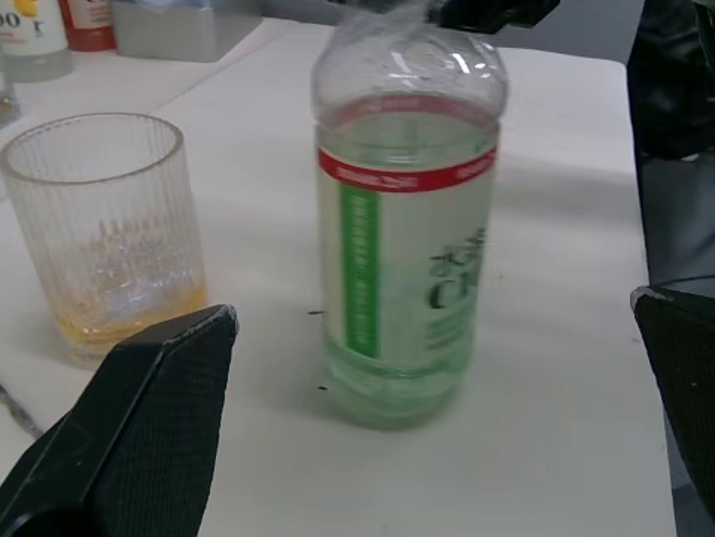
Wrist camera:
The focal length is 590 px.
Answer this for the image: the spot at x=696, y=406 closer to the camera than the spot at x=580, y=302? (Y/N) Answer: Y
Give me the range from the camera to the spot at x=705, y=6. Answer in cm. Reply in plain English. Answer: From the look of it, the spot at x=705, y=6 is 29.2 centimeters from the camera.
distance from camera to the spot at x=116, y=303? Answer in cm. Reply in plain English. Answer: The scene depth at the spot at x=116, y=303 is 23.9 centimeters.
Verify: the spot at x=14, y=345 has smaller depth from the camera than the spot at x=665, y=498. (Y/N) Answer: N
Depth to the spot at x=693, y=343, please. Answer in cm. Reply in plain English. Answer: The scene depth at the spot at x=693, y=343 is 8.3 centimeters.
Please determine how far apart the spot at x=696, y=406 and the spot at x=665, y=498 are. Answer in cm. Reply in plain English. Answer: Straight-line distance, the spot at x=696, y=406 to the spot at x=665, y=498: 15.7 centimeters.
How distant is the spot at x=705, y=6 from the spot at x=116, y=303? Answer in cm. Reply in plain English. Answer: The actual distance between the spot at x=116, y=303 and the spot at x=705, y=6 is close to 32.0 centimeters.
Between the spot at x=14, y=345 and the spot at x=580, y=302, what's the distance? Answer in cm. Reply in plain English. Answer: Between the spot at x=14, y=345 and the spot at x=580, y=302, the distance is 27.6 centimeters.
